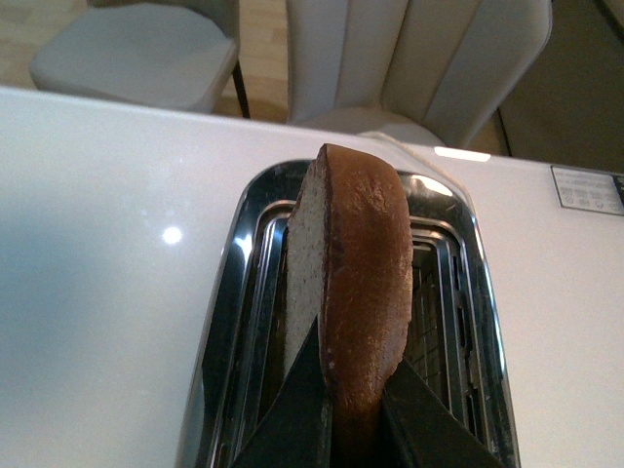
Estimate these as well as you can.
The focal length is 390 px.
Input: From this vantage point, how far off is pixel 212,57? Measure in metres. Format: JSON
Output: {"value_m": 1.016}
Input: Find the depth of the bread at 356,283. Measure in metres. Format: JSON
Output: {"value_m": 0.075}
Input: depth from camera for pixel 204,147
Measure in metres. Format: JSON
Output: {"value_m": 0.494}
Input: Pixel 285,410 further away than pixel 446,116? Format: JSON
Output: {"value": false}
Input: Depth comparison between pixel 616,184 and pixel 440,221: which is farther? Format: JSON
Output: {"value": "pixel 616,184"}
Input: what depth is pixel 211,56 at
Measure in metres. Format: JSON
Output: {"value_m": 1.017}
